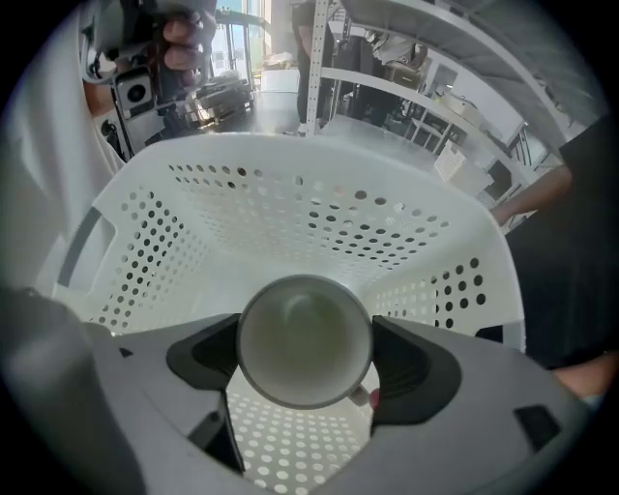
depth of point x=370, y=194
Use centimeters.
The camera sees point x=370, y=194 at a depth of 10.4 cm.
Point to the basket.
x=291, y=218
